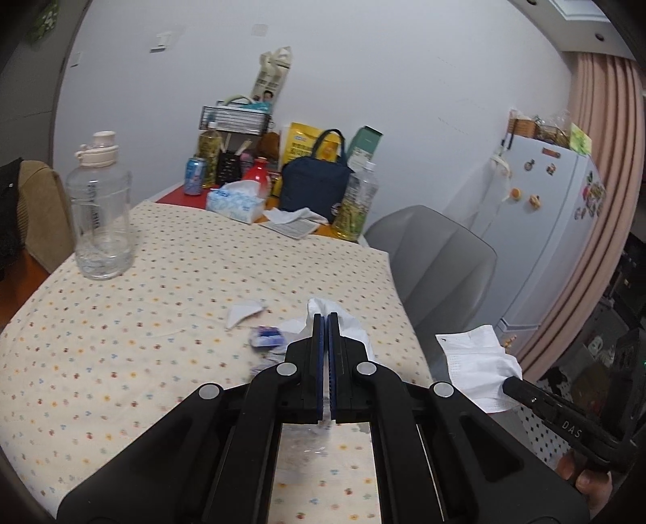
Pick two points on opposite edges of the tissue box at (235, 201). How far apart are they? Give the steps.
True size ~ 7.0 cm
Opposite edges: (231, 218), (238, 191)
Size in pixels = sqrt((238 - 231)**2 + (218 - 191)**2) = 28 px
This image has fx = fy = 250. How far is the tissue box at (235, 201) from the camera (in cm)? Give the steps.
Distance from the camera = focal length * true size / size in pixels = 250 * 7.0 / 28 = 62.5 cm
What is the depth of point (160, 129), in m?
0.835
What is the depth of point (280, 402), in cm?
6.6
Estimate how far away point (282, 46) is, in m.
0.726
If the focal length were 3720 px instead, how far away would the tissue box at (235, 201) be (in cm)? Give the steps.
Distance from the camera = focal length * true size / size in pixels = 3720 * 7.0 / 28 = 930.0 cm
